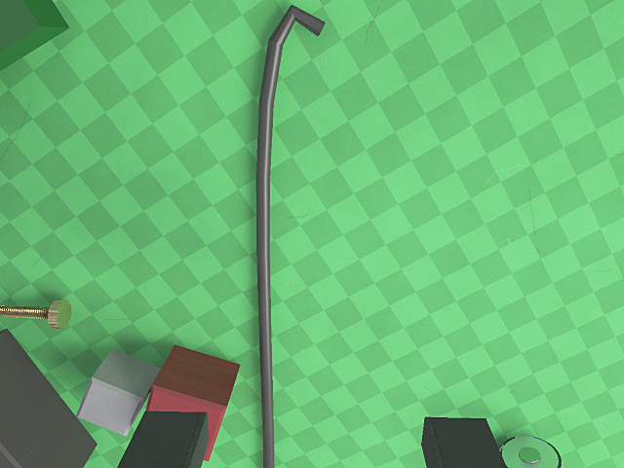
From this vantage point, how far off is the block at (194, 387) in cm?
Around 20.3 centimetres
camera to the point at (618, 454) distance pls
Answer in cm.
Around 23.3 centimetres
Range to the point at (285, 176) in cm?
Around 19.3 centimetres
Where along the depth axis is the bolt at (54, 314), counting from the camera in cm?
Around 20.9 centimetres
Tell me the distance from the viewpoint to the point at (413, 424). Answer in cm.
Around 23.3 centimetres
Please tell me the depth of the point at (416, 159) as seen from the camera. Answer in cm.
Around 18.8 centimetres
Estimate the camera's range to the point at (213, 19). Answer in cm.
Around 17.4 centimetres
